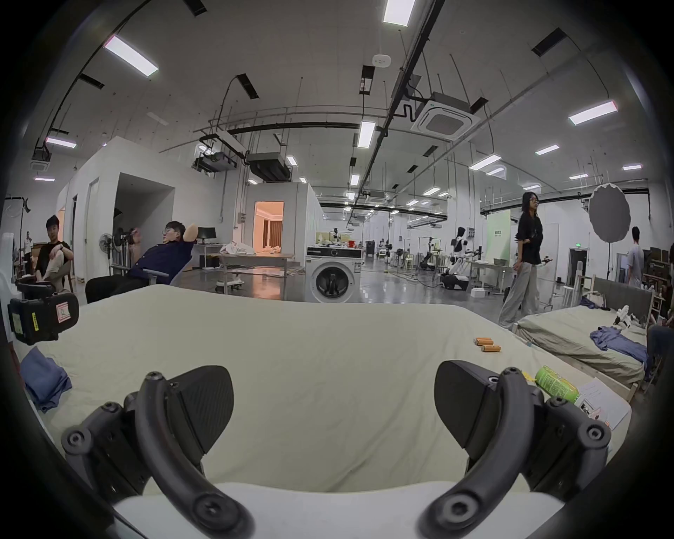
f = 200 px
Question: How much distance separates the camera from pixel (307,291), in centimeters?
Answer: 214.9 cm

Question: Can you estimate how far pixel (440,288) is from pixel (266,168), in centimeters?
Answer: 614.6 cm

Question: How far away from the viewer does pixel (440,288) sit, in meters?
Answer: 4.638 m

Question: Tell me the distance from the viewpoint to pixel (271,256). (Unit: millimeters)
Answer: 2051 mm

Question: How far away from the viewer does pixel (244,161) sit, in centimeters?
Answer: 560.8 cm

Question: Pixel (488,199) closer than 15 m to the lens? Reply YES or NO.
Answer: YES

